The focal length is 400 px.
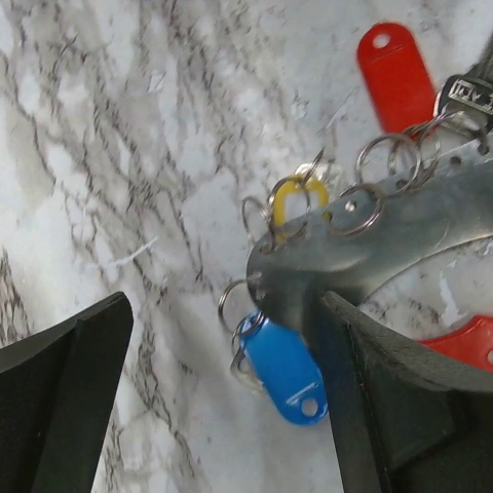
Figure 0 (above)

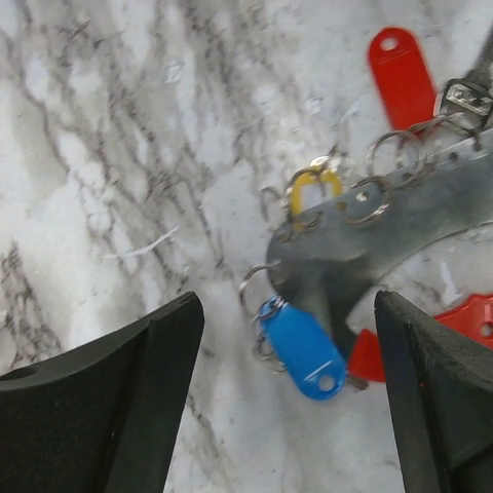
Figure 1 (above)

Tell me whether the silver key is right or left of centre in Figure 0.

Right

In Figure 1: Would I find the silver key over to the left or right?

Right

